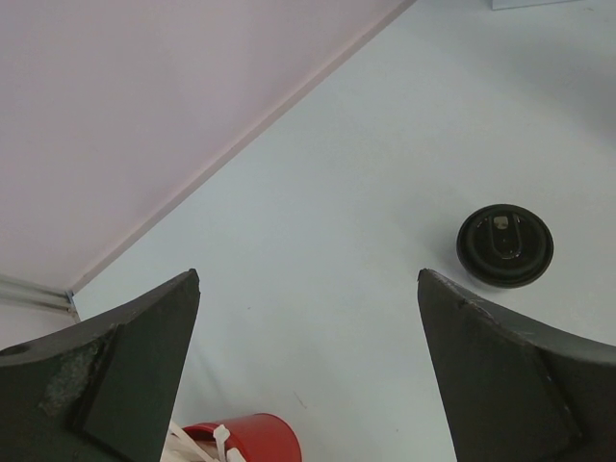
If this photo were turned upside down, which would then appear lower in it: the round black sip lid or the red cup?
the round black sip lid
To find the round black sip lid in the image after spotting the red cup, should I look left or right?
right
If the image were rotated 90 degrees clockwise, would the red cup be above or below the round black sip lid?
above
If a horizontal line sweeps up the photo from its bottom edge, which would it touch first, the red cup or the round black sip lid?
the red cup
